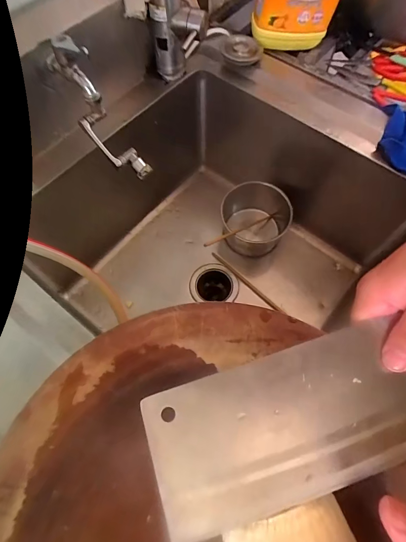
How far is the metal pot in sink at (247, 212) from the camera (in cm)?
74.9
